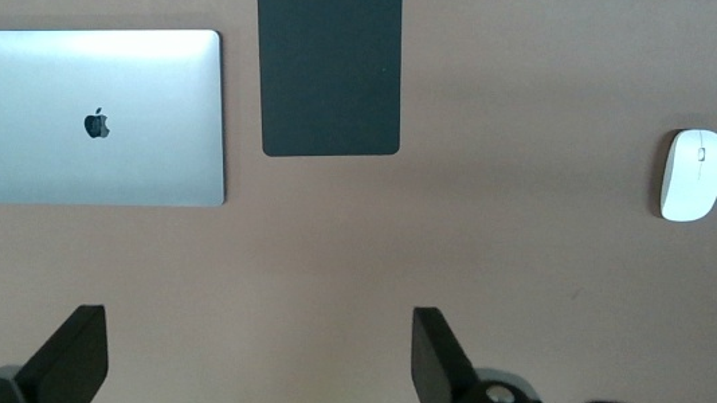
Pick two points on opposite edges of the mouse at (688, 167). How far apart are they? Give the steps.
Actual size ≈ 11.2 cm
Opposite edges: (688, 129), (688, 220)
Size in pixels = 220 − 129 = 91 px
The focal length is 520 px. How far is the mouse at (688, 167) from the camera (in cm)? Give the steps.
Depth = focal length × actual size / size in pixels = 520 × 11.2 / 91 = 64.0 cm
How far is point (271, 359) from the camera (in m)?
0.689
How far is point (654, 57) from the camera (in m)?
0.595
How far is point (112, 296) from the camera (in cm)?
67.6
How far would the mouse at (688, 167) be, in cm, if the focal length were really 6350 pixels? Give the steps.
Depth = focal length × actual size / size in pixels = 6350 × 11.2 / 91 = 781.5 cm
